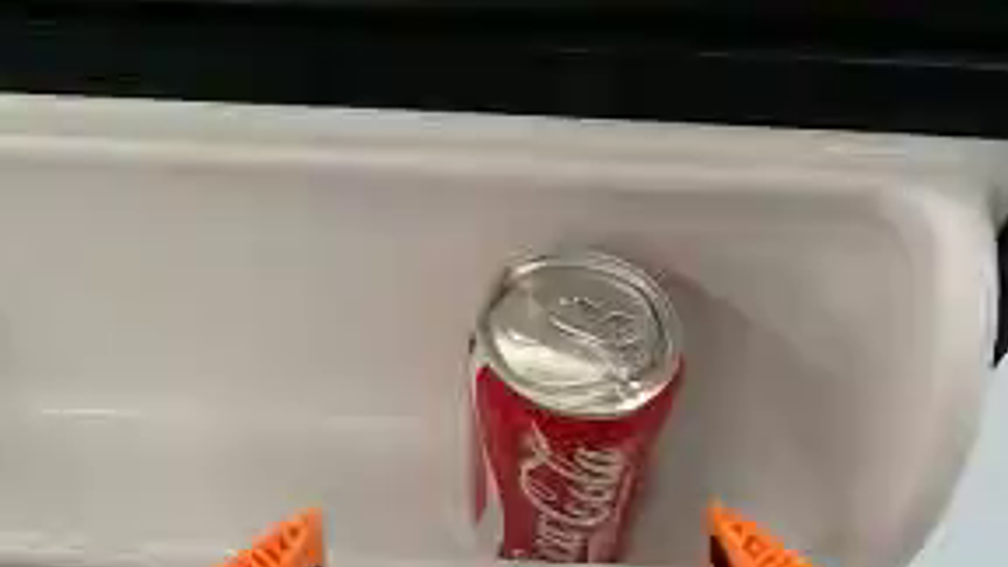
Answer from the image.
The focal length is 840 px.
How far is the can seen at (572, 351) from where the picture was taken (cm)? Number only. 20.5
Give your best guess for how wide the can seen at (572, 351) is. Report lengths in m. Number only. 0.050
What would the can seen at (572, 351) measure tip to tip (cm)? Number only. 9.1
